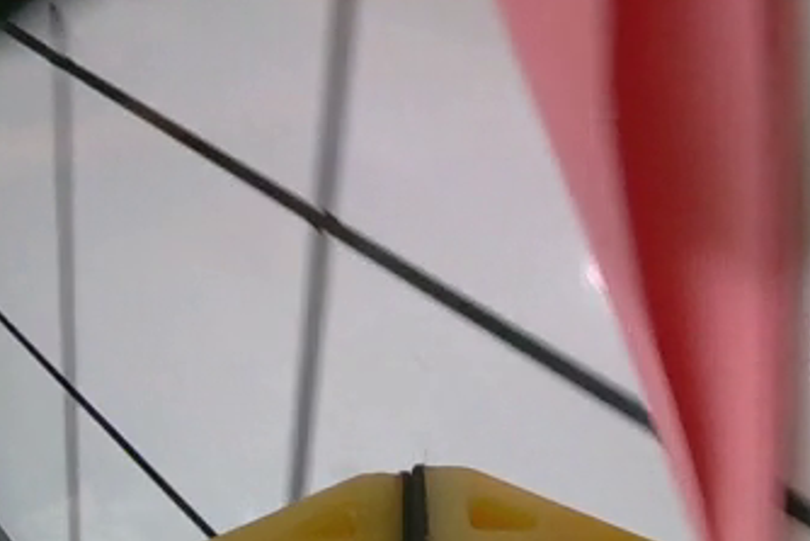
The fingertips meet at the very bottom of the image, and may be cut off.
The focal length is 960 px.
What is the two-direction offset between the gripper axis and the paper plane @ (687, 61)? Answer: Right: 34mm, up: 31mm
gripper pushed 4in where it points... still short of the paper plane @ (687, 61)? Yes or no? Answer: No
